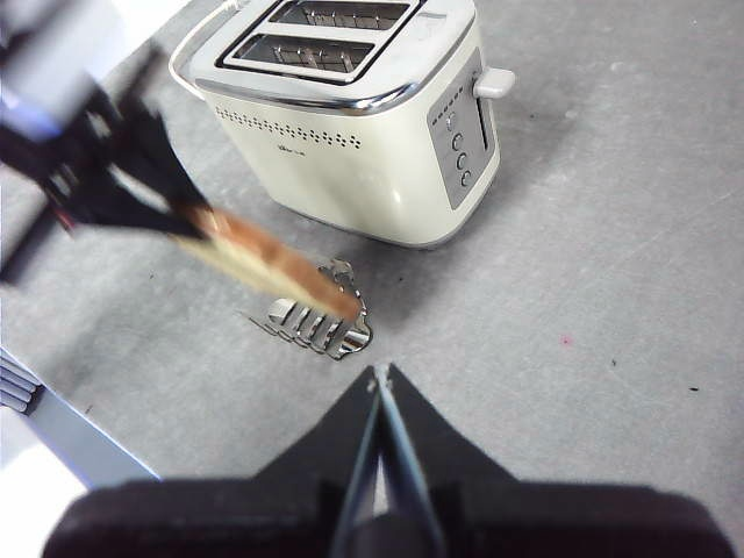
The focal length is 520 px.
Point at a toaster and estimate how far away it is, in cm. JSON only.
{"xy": [355, 107], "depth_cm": 36.7}
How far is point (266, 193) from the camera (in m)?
0.624
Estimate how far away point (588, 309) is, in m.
0.418
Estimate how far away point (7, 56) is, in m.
0.266
